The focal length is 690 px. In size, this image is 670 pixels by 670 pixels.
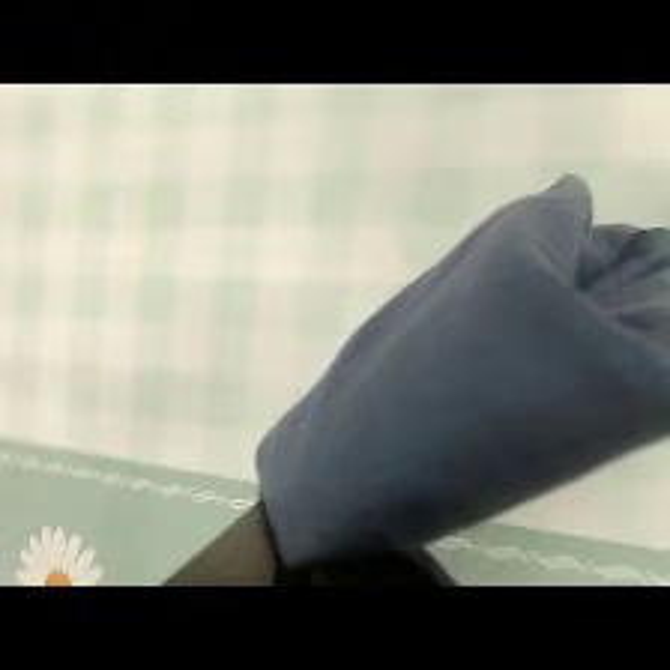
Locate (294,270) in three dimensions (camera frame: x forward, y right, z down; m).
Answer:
(0.521, 0.003, -0.077)

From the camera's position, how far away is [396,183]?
48.0 centimetres

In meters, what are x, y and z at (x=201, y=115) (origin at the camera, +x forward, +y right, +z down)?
(0.556, -0.072, -0.208)

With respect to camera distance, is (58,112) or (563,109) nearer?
(563,109)

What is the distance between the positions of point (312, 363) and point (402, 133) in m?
0.17

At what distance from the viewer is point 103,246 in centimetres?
61.1

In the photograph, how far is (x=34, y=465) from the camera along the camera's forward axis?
26.06 inches

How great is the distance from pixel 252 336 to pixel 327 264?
0.275ft

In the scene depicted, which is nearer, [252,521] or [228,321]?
[252,521]

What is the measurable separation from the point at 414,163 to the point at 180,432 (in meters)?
0.28

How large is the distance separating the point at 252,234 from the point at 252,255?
0.64 inches

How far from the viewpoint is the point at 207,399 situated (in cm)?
56.3

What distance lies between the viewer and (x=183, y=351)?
0.57 metres

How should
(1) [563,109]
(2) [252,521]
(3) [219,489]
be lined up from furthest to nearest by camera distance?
1. (3) [219,489]
2. (1) [563,109]
3. (2) [252,521]

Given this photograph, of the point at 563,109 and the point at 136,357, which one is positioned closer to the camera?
the point at 563,109

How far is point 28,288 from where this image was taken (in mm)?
658

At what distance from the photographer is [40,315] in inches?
25.62

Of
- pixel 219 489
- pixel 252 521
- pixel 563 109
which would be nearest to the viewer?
pixel 252 521

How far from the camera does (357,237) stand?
49.6 cm

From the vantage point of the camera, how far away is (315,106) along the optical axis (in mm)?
506

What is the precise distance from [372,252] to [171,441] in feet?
0.77

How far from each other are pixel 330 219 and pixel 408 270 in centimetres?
7.2

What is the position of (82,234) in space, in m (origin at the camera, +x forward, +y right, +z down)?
(0.623, -0.189, -0.125)
